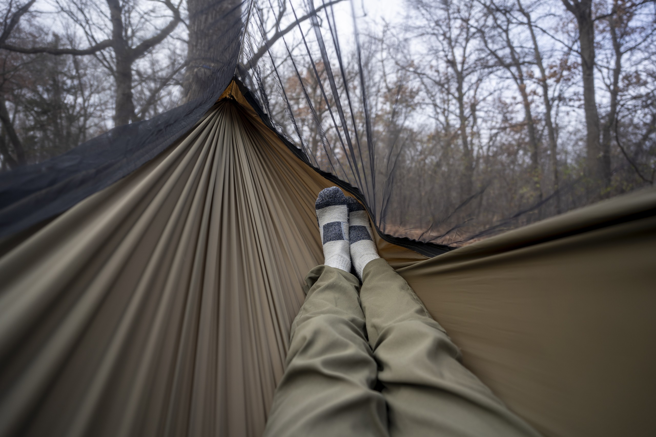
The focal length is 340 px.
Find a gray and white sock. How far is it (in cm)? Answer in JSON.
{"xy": [334, 227], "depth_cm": 101.0}
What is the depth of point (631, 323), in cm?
48.1
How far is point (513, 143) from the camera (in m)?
0.593
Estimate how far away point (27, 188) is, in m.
0.533
